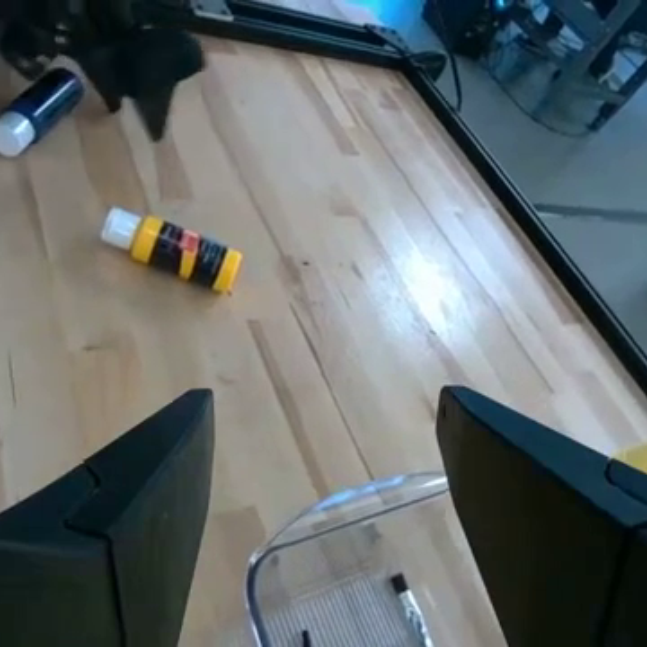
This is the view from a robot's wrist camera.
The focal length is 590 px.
Counting objects from the left edge of the photo, would the white cap @ <9, 133> be counted before the yellow bottle @ <166, 245>?
=> yes
If this photo were flipped upside down, would the yellow bottle @ <166, 245> appear above the white cap @ <9, 133>?
=> yes
If this image were split down the middle into two tiles, which tile would hold the yellow bottle @ <166, 245>, right or left?
=> left
Would it be wrong to say the white cap @ <9, 133> is in the left half of the picture?
=> no
